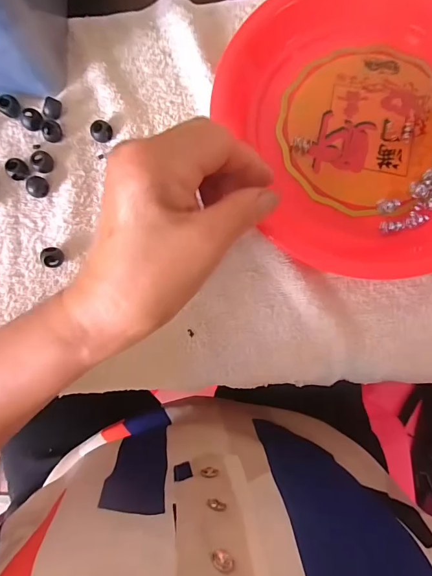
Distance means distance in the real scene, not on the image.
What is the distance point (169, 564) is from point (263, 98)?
31.4cm

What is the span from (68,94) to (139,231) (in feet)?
0.664

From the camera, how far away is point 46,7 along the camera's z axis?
0.262m

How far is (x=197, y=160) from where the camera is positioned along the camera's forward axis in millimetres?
172

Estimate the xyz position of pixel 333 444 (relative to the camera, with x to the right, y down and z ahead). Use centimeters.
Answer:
(10.9, 14.5, 32.9)

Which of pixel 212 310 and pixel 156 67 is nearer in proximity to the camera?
pixel 212 310

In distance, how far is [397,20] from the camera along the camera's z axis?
28.8 centimetres

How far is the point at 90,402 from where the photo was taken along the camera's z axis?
463 millimetres

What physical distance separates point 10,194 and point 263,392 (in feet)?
1.147

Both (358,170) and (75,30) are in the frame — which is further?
(75,30)

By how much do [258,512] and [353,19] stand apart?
0.365 m

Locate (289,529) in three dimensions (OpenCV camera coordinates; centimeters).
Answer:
(4.3, 14.0, 20.4)

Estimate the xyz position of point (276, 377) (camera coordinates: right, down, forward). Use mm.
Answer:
(44, 65, 260)

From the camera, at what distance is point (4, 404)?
179mm

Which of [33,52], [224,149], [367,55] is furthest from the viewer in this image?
[367,55]

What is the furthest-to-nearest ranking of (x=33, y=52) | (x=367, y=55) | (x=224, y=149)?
(x=367, y=55)
(x=33, y=52)
(x=224, y=149)

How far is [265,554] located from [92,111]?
32.6 cm

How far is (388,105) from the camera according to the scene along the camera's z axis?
28.4 centimetres

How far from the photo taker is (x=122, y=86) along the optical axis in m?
0.298

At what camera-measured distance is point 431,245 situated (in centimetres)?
25.7

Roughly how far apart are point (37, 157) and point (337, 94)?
23.2cm

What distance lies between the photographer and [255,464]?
267 millimetres
